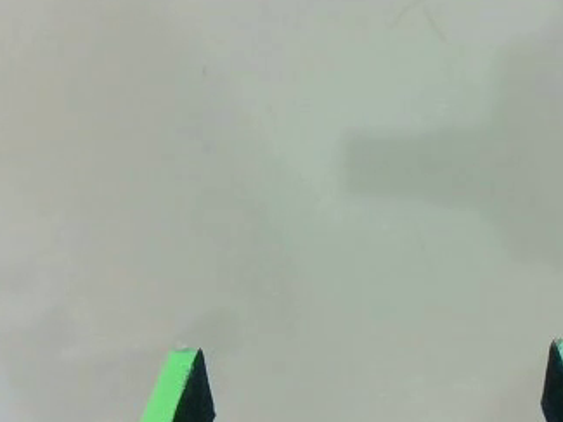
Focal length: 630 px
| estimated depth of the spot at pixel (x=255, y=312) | 33.8 centimeters |
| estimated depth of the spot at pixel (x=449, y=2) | 27.1 centimeters |
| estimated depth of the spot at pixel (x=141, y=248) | 34.7 centimeters |
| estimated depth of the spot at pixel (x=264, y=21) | 29.7 centimeters |
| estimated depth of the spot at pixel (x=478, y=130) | 28.2 centimeters |
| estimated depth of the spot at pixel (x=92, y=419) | 39.3 centimeters |
